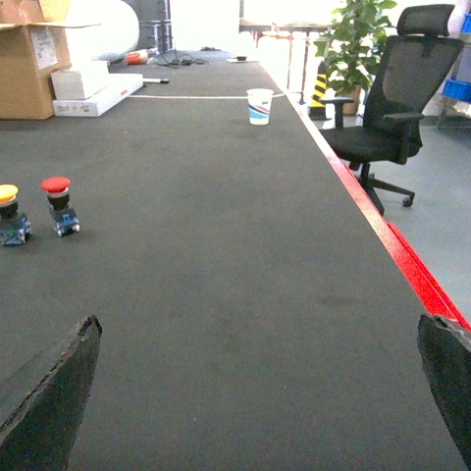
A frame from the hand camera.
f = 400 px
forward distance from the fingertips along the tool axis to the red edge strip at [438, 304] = 11.3 inches
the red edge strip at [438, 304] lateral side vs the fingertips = right
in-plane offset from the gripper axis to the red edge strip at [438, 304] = right 9.4 inches; down 8.7 inches
